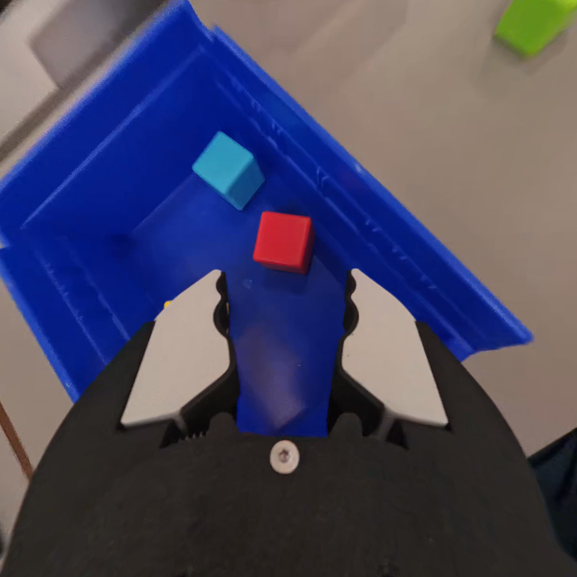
Looking through the camera, the spot at (41, 173) is about 18 cm away.
The range from the camera to the spot at (168, 353) is 8 cm.
The distance from the camera to the spot at (567, 150) is 20 cm.
In the depth comparison of the spot at (4, 552) and the spot at (515, 156), the closer one is the spot at (515, 156).
The spot at (301, 222) has a depth from the camera of 19 cm.
The estimated depth of the spot at (17, 206) from the camera is 18 cm.
From the spot at (41, 173) to the spot at (567, 150) it is 41 cm.
